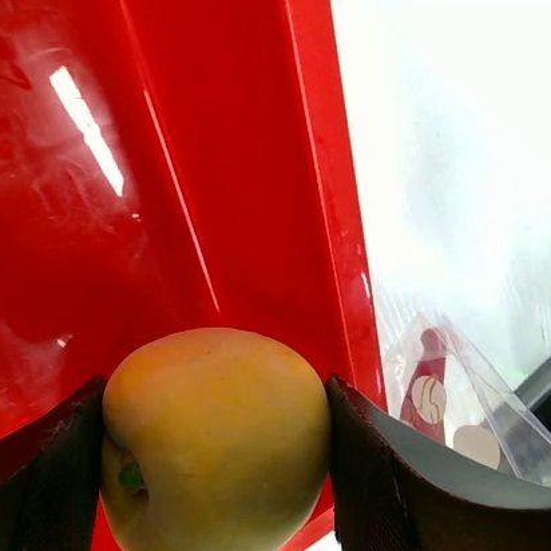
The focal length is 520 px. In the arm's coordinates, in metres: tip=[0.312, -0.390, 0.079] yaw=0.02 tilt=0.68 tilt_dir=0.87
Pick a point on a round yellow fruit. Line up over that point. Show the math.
Round yellow fruit: at (217, 411)
Going straight down, the gripper lands at: (216, 382)
Gap right in the image: about -0.015 m
Gap up in the image: about 0.011 m (as if seen from straight overhead; perspective puts the point's pixel below the landing spot)
Image right, in the arm's axes = (cos(yaw), sin(yaw)) = (cos(0.02), sin(0.02)) = (1.000, 0.020)
Image up, in the arm's axes = (-sin(yaw), cos(yaw)) = (-0.020, 1.000)
Move = gap right * image right + gap up * image up = -0.015 * (1.000, 0.020) + 0.011 * (-0.020, 1.000) = (-0.015, 0.011) m
Target = tip + move = (0.312, -0.390) + (-0.015, 0.011) = (0.297, -0.379) m
Length of the move = sqrt((-0.015)^2 + 0.011^2) = 0.019 m
Already lined up (within 0.02 m)? 0.019 < 0.02, so yes
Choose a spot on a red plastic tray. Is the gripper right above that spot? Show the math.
Red plastic tray: at (42, 186)
Going straight down, the gripper lands at: (216, 382)
Gap right in the image: about -0.030 m
Gap up in the image: about 0.051 m
Image right, in the arm's axes = (cos(yaw), sin(yaw)) = (cos(0.02), sin(0.02)) = (1.000, 0.020)
Image up, in the arm's axes = (-sin(yaw), cos(yaw)) = (-0.020, 1.000)
Move = gap right * image right + gap up * image up = -0.030 * (1.000, 0.020) + 0.051 * (-0.020, 1.000) = (-0.031, 0.050) m
Target = tip + move = (0.312, -0.390) + (-0.031, 0.050) = (0.281, -0.340) m
Length of the move = sqrt((-0.031)^2 + 0.050^2) = 0.059 m
Lined up (within 0.02 m)? 0.059 >= 0.02, so no
